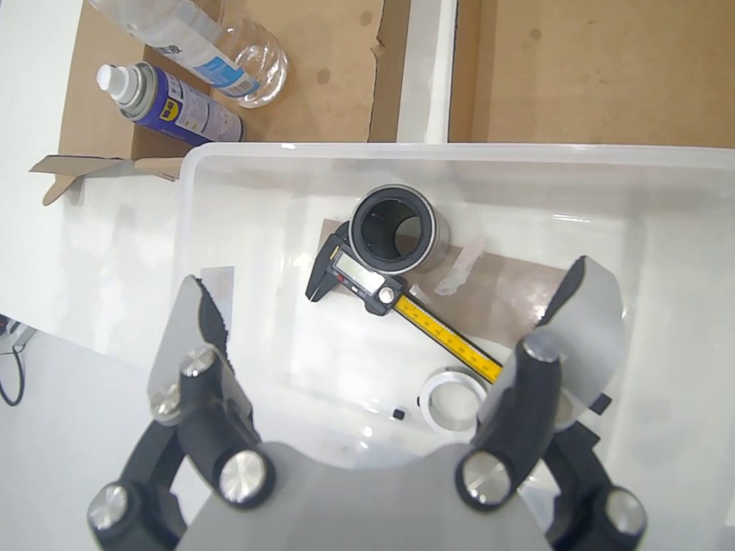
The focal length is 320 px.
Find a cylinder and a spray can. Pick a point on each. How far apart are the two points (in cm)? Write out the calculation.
Cylinder: pixel (385, 223), depth ≈ 20.6 cm
Spray can: pixel (148, 95), depth ≈ 21.2 cm
Difference in the image plane ≈ 18.8 cm
Depth difference = 21.2 - 20.6 = 0.6 cm
Distance = √(difference in the image plane² + depth difference²) = √(18.8² + 0.6²) = 18.8 cm
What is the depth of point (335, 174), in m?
0.204
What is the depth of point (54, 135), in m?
0.417
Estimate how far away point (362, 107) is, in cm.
25.9
